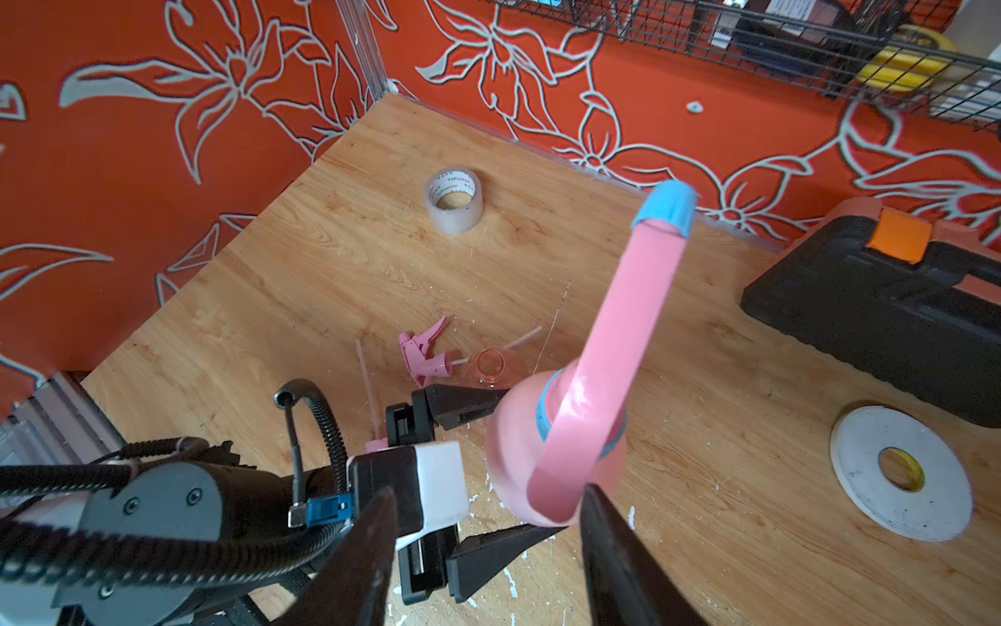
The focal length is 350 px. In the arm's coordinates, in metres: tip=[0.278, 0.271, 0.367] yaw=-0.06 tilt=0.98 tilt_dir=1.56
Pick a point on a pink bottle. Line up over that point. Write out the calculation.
Pink bottle: pixel (503, 460)
Spot straight below the gripper: (516, 514)
Error right in the image ~ -0.001 m
Error up in the image ~ 0.022 m
Image right, in the arm's axes = (cos(yaw), sin(yaw)) = (cos(-0.06), sin(-0.06)) = (0.998, -0.060)
Image up, in the arm's axes = (-sin(yaw), cos(yaw)) = (0.060, 0.998)
Move = error right * image right + error up * image up = -0.001 * (0.998, -0.060) + 0.022 * (0.060, 0.998) = (0.000, 0.022) m
New position = tip + move = (0.278, 0.271) + (0.000, 0.022) = (0.278, 0.293) m
Length of the move = sqrt(0.000**2 + 0.022**2) = 0.022 m
Lined up to begin with (within 0.02 m)? 0.022 >= 0.02, so no
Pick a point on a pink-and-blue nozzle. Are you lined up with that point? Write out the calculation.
Pink-and-blue nozzle: pixel (623, 335)
Spot straight below the gripper: (516, 514)
Error right in the image ~ 0.038 m
Error up in the image ~ 0.038 m
Image right, in the arm's axes = (cos(yaw), sin(yaw)) = (cos(-0.06), sin(-0.06)) = (0.998, -0.060)
Image up, in the arm's axes = (-sin(yaw), cos(yaw)) = (0.060, 0.998)
Move = error right * image right + error up * image up = 0.038 * (0.998, -0.060) + 0.038 * (0.060, 0.998) = (0.040, 0.036) m
New position = tip + move = (0.278, 0.271) + (0.040, 0.036) = (0.318, 0.307) m
Length of the move = sqrt(0.040**2 + 0.036**2) = 0.054 m
Lined up (within 0.02 m)? 0.054 >= 0.02, so no
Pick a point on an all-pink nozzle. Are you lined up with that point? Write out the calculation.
All-pink nozzle: pixel (425, 355)
Spot straight below the gripper: (516, 514)
Error right in the image ~ -0.118 m
Error up in the image ~ 0.176 m
Image right, in the arm's axes = (cos(yaw), sin(yaw)) = (cos(-0.06), sin(-0.06)) = (0.998, -0.060)
Image up, in the arm's axes = (-sin(yaw), cos(yaw)) = (0.060, 0.998)
Move = error right * image right + error up * image up = -0.118 * (0.998, -0.060) + 0.176 * (0.060, 0.998) = (-0.107, 0.183) m
New position = tip + move = (0.278, 0.271) + (-0.107, 0.183) = (0.171, 0.454) m
Length of the move = sqrt((-0.107)**2 + 0.183**2) = 0.212 m
Lined up (within 0.02 m)? 0.212 >= 0.02, so no
